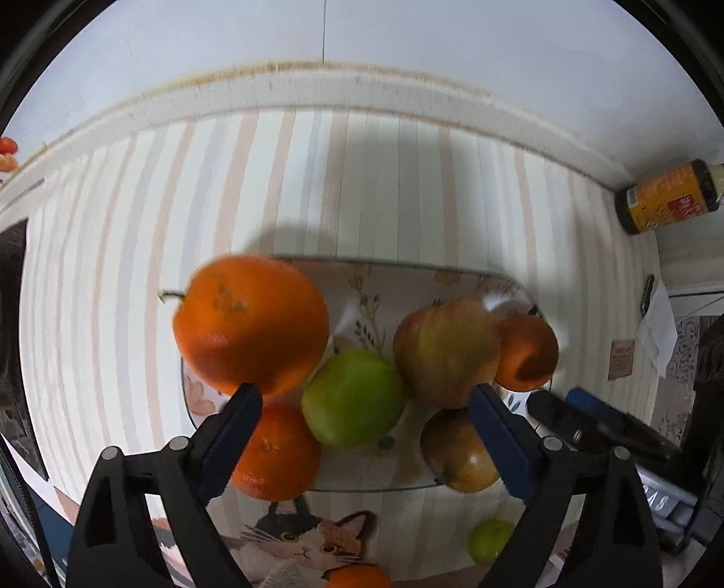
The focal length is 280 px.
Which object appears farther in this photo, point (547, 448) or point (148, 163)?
point (148, 163)

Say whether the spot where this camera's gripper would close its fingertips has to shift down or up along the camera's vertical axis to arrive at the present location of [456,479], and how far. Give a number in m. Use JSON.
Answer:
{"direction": "down", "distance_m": 0.073}

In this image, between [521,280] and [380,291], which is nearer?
[380,291]

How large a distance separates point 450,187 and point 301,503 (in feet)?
0.971

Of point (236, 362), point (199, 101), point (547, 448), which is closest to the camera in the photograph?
point (547, 448)

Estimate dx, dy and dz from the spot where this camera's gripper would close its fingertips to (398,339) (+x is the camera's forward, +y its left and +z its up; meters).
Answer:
(0.033, -0.021, 0.016)

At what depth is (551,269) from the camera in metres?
0.223

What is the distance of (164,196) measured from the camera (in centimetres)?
18.3

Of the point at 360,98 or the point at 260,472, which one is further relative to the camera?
the point at 360,98

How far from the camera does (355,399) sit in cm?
13.8

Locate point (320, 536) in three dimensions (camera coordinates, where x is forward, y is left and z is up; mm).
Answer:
(187, 39, -208)

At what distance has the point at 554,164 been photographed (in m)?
0.230

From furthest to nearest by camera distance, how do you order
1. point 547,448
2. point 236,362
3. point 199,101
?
point 199,101 → point 236,362 → point 547,448

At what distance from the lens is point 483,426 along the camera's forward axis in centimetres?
9.4

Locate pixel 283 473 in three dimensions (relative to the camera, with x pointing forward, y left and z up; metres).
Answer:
(0.131, 0.045, -0.093)

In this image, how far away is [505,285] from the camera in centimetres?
18.6

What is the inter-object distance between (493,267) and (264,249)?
7.25 inches

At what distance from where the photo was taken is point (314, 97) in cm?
18.7

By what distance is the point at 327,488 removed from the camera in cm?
16.4

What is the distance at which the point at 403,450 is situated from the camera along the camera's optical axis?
7.44 inches

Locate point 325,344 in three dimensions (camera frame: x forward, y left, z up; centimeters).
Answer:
(14.7, 2.1, -2.0)

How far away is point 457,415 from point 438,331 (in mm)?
57

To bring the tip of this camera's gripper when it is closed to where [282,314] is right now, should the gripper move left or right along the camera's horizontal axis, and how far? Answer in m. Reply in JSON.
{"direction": "left", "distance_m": 0.036}

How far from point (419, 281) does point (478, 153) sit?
151 millimetres

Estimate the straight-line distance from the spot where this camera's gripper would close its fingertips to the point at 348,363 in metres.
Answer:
0.018

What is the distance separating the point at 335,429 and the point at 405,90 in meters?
0.254

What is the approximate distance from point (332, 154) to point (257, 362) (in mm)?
174
